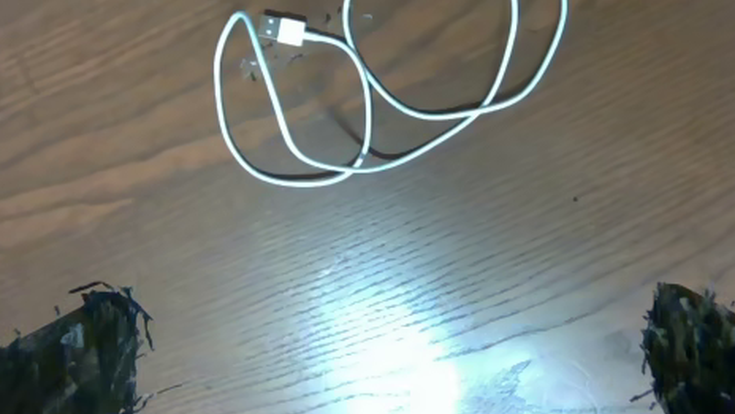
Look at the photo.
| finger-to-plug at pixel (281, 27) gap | 22.7 centimetres |
